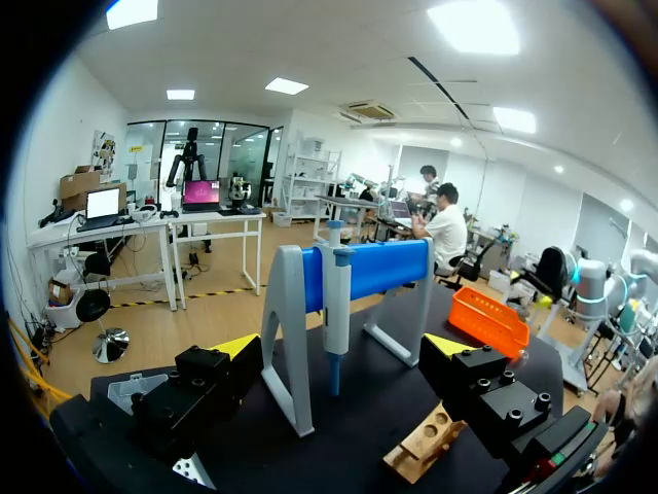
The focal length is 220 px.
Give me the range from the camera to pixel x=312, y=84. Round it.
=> 104 in
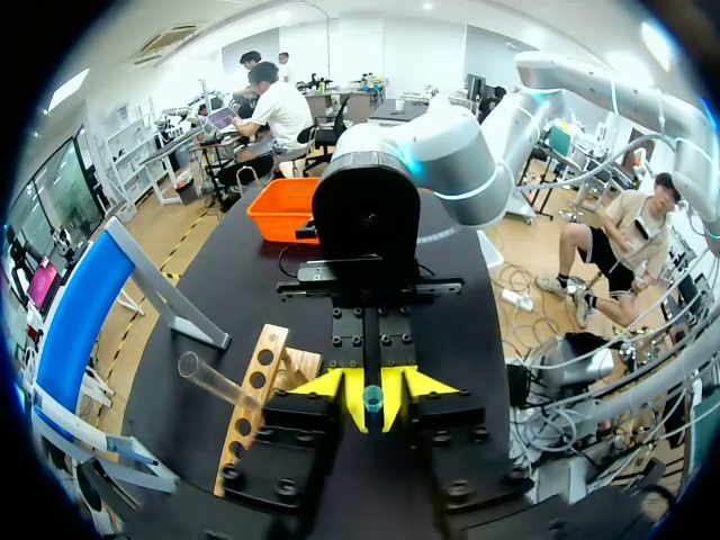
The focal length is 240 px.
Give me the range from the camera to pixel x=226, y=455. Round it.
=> 7 in
